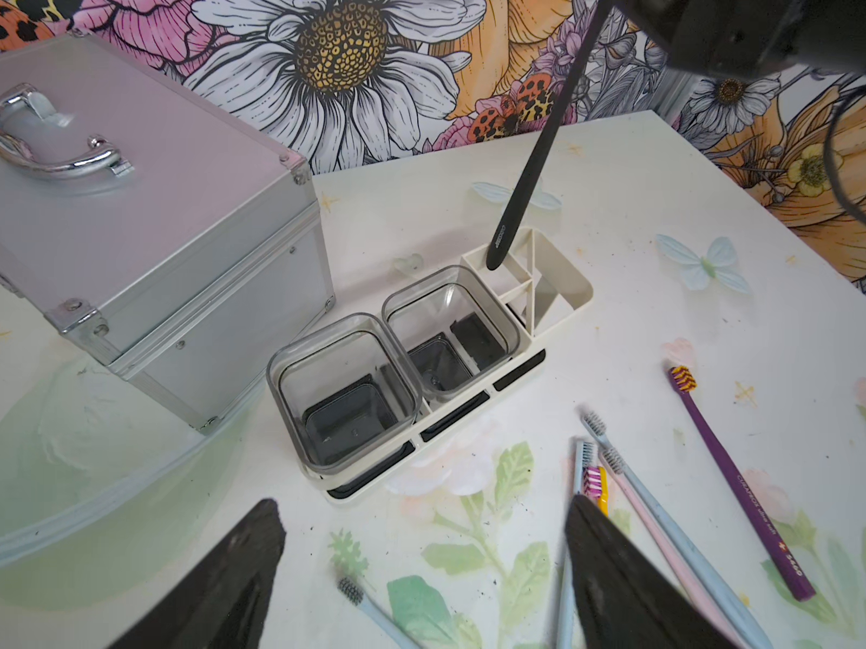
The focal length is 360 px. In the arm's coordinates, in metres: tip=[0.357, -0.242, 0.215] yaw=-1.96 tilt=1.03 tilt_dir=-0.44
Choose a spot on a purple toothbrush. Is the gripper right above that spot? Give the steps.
Purple toothbrush: pixel (737, 477)
Where the gripper would land: (404, 546)
Offset right in the picture ≈ 0.285 m
Offset up in the picture ≈ 0.046 m
Picture right, in the arm's axes = (cos(yaw), sin(yaw)) = (cos(-1.96), sin(-1.96)) = (-0.379, -0.925)
Picture up, in the arm's axes = (-sin(yaw), cos(yaw)) = (0.925, -0.379)
Move = offset right × picture right + offset up × picture up = 0.285 × (-0.379, -0.925) + 0.046 × (0.925, -0.379) = (-0.065, -0.281) m
Goal = tip + move = (0.357, -0.242) + (-0.065, -0.281) = (0.292, -0.523) m
Length of the move = √((-0.065)² + (-0.281)²) = 0.288 m
Lined up (within 0.02 m)? 0.288 ≥ 0.02, so no
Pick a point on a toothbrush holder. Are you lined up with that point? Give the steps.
Toothbrush holder: pixel (577, 292)
Where the gripper would land: (404, 546)
Offset right in the picture ≈ 0.122 m
Offset up in the picture ≈ 0.150 m
Picture right, in the arm's axes = (cos(yaw), sin(yaw)) = (cos(-1.96), sin(-1.96)) = (-0.379, -0.925)
Picture up, in the arm's axes = (-sin(yaw), cos(yaw)) = (0.925, -0.379)
Move = offset right × picture right + offset up × picture up = 0.122 × (-0.379, -0.925) + 0.150 × (0.925, -0.379) = (0.093, -0.170) m
Goal = tip + move = (0.357, -0.242) + (0.093, -0.170) = (0.450, -0.412) m
Length of the move = √(0.093² + (-0.170)²) = 0.194 m
Lined up (within 0.02 m)? 0.194 ≥ 0.02, so no
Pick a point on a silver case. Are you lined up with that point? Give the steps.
Silver case: pixel (116, 225)
Where the gripper would land: (404, 546)
Offset right in the picture ≈ -0.164 m
Offset up in the picture ≈ 0.137 m
Picture right, in the arm's axes = (cos(yaw), sin(yaw)) = (cos(-1.96), sin(-1.96)) = (-0.379, -0.925)
Picture up, in the arm's axes = (-sin(yaw), cos(yaw)) = (0.925, -0.379)
Move = offset right × picture right + offset up × picture up = -0.164 × (-0.379, -0.925) + 0.137 × (0.925, -0.379) = (0.189, 0.100) m
Goal = tip + move = (0.357, -0.242) + (0.189, 0.100) = (0.546, -0.142) m
Length of the move = √(0.189² + 0.100²) = 0.214 m
Lined up (within 0.02 m)? 0.214 ≥ 0.02, so no
